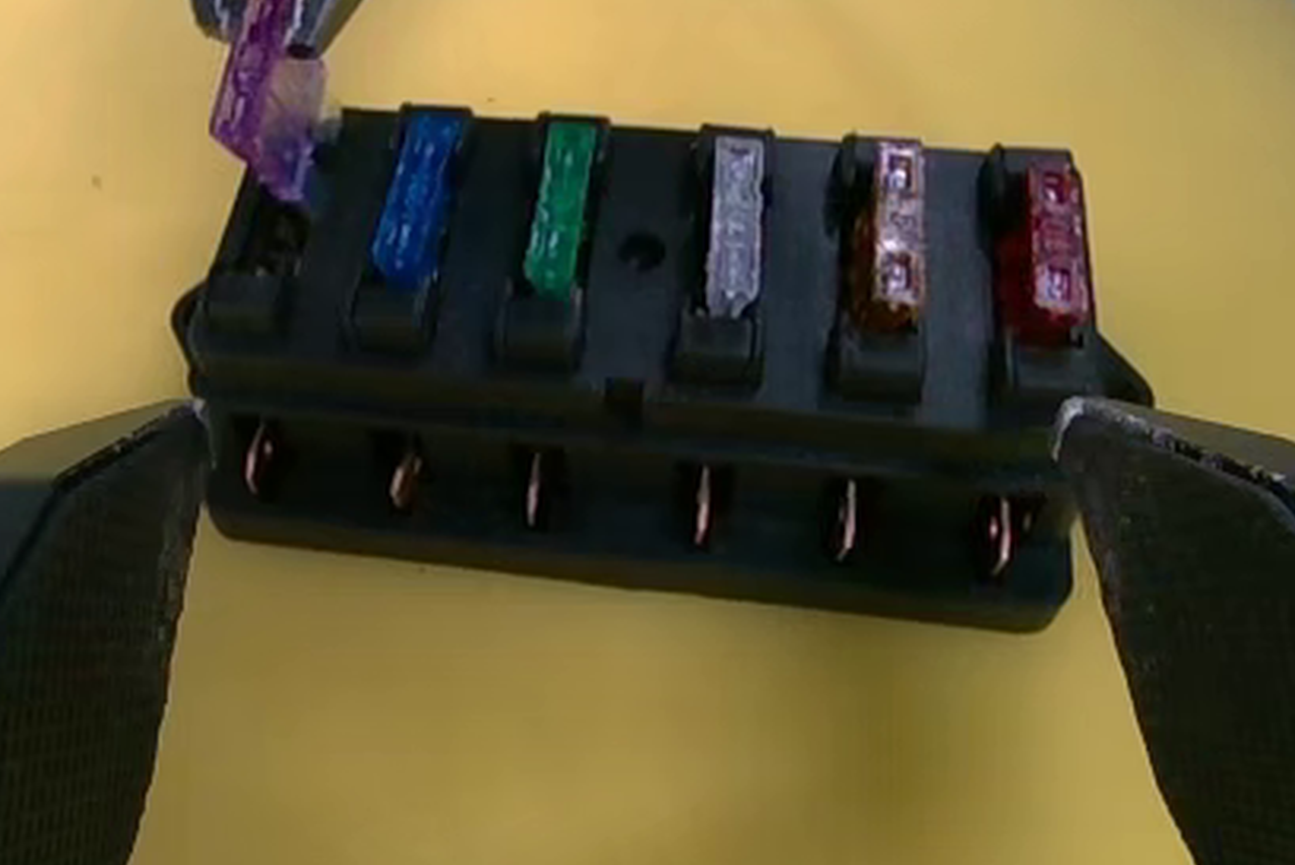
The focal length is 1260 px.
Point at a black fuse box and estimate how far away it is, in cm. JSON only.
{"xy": [628, 432], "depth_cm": 12.3}
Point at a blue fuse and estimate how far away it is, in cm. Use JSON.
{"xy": [419, 194], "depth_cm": 12.8}
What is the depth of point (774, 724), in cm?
12.8
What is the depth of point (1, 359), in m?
0.158
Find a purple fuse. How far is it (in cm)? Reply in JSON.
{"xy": [270, 93], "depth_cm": 12.0}
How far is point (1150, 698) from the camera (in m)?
0.087
